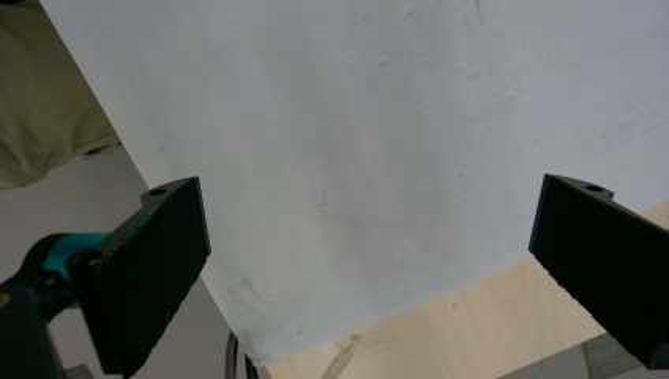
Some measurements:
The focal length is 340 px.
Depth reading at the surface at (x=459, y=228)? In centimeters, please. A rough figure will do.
around 25 cm
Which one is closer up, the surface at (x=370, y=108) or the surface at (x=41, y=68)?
the surface at (x=370, y=108)
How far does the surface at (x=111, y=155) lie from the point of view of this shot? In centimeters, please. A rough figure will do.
around 82 cm
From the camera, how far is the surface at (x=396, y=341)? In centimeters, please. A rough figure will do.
around 27 cm
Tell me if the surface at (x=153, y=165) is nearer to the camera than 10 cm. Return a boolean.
false
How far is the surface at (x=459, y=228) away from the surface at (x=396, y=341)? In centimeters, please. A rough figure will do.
around 11 cm
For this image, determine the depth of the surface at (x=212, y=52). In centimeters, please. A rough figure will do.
around 20 cm
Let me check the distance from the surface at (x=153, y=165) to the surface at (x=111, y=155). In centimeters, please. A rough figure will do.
around 75 cm
